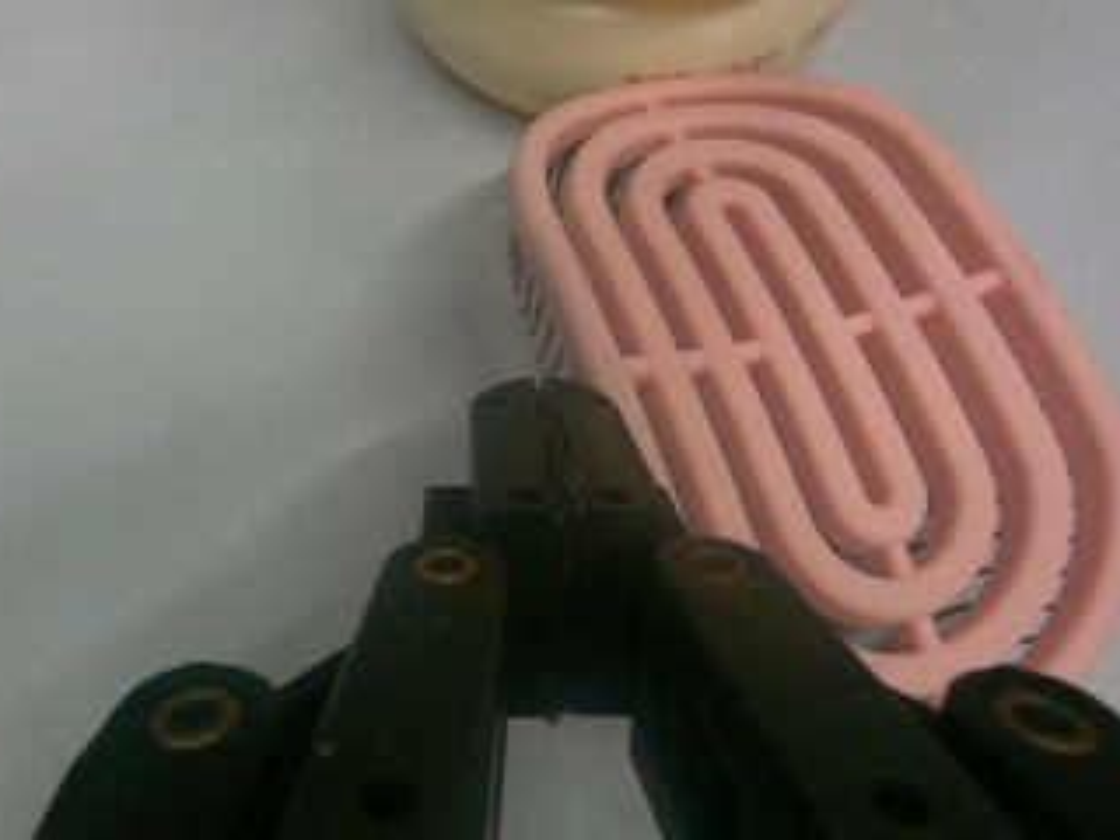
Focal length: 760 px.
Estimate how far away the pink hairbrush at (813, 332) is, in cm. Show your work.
Real span ≈ 10.5 cm
Endpoints: (602, 93), (1096, 652)
Apparent span = sqrt((1096 - 602)^2 + (652 - 93)^2) = 746 px
Distance = focal length * real span / apparent span = 760 * 10.5 / 746 = 10.7 cm
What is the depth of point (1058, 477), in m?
0.093
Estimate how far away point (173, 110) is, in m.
0.164
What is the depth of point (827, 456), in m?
0.093
